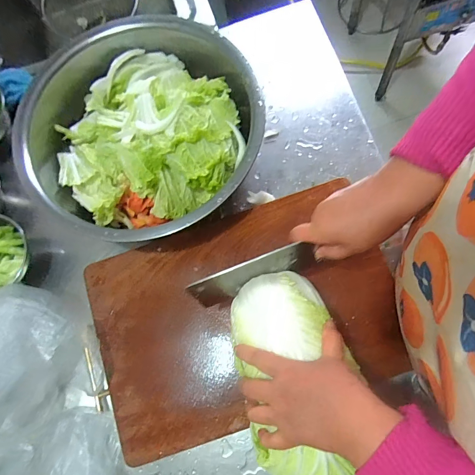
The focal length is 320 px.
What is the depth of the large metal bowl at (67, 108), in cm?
52.2
